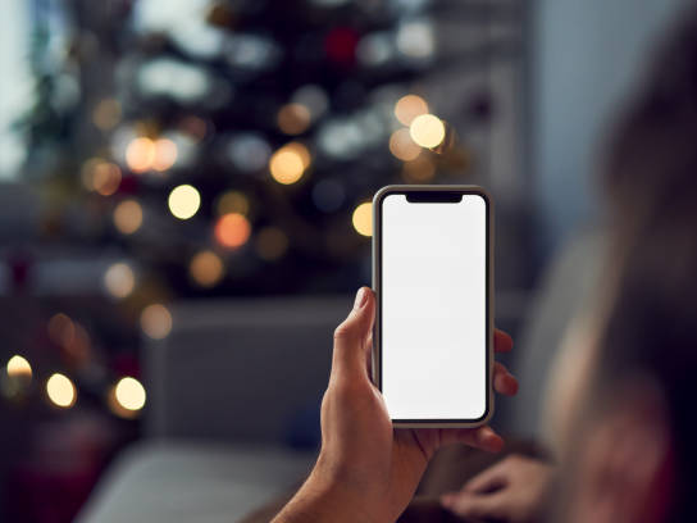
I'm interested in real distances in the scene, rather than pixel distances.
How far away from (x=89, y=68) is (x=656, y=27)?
158cm

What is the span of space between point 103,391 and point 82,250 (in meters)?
0.89

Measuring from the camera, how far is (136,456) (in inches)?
49.7

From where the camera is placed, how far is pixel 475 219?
398 mm

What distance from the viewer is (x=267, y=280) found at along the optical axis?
5.46ft

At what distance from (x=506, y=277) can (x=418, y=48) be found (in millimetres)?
602

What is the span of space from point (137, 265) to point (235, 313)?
0.52m

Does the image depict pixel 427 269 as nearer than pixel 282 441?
Yes

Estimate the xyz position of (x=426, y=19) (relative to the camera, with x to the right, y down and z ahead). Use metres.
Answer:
(0.19, -0.61, 1.95)

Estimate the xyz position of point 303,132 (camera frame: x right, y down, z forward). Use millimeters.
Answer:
(-95, -269, 1632)

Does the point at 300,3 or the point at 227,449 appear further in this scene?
the point at 300,3

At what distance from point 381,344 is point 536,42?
2022 mm

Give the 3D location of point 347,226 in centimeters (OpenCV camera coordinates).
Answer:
(0, -7, 152)

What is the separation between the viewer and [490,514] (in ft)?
1.36

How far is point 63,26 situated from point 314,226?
118cm

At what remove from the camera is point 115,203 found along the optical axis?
1654mm

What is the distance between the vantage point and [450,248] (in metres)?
0.40

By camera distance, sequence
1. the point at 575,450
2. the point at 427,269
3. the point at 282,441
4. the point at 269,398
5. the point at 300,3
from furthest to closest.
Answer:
1. the point at 300,3
2. the point at 269,398
3. the point at 282,441
4. the point at 427,269
5. the point at 575,450

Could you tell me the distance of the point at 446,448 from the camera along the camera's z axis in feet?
1.29

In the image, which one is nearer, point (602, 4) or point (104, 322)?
point (602, 4)

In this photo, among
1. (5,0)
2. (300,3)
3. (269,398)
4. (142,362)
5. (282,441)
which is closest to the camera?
(282,441)

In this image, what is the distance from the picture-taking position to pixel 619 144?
0.85ft

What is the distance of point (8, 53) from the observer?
2.33 m
